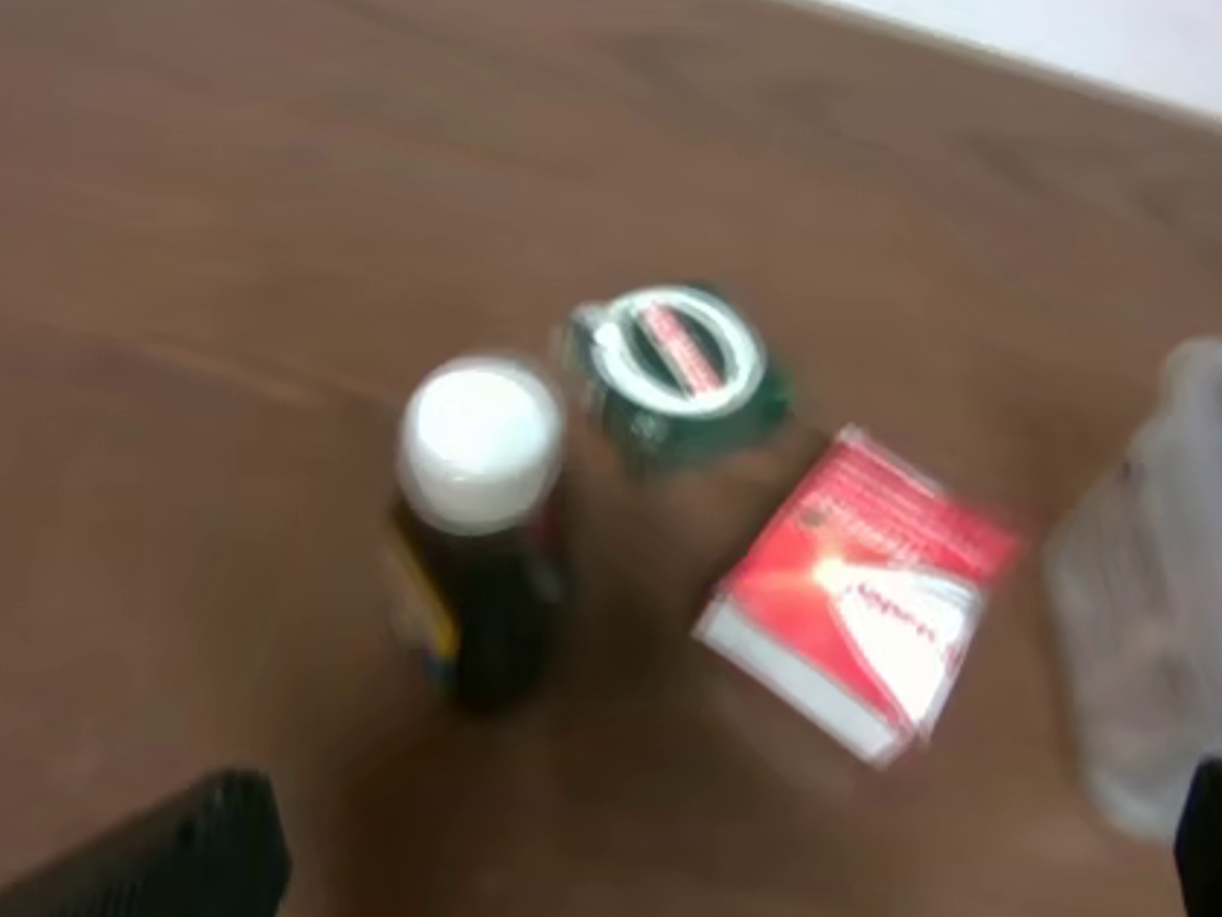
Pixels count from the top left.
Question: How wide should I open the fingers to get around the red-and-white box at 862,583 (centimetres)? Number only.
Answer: 6.8

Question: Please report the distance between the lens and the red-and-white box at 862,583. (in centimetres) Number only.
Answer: 28.1

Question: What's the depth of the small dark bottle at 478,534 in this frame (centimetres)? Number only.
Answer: 19.3

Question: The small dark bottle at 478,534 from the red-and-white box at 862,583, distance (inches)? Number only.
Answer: 5.1

